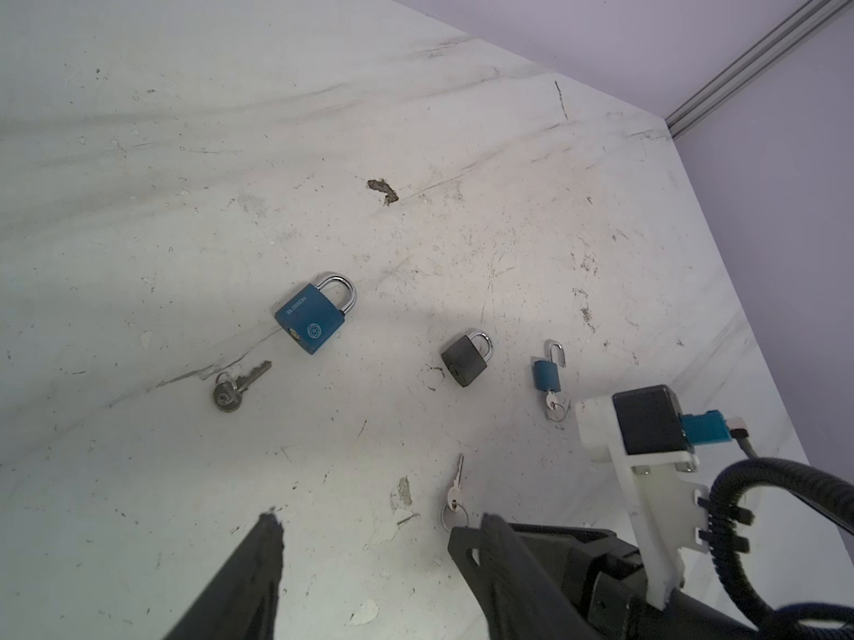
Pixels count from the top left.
1. is there a black padlock here
Yes or no?
yes
2. Along the gripper's pointing direction, how far is the fingertip plane from the large blue padlock? In mm, please. Answer in a sentence.
Along the tool axis, the large blue padlock sits beyond the tool tip by 178 mm.
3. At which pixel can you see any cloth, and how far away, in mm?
I can't spot any cloth.
4. Point to a loose key, then give the depth in mm.
(233, 389), 239 mm
